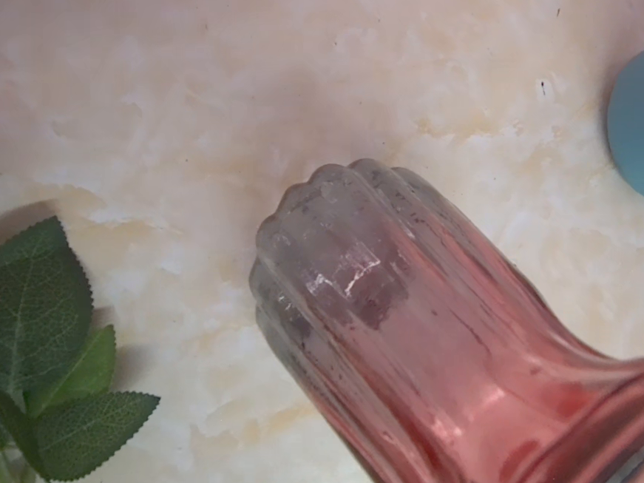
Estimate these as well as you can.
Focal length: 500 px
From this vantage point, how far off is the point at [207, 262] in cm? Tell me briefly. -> Looks like 27.1cm.
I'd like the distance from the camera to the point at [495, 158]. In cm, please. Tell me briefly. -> Roughly 28.9cm from the viewpoint.
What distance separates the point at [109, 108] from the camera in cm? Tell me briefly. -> The point at [109, 108] sits about 26.6cm away.
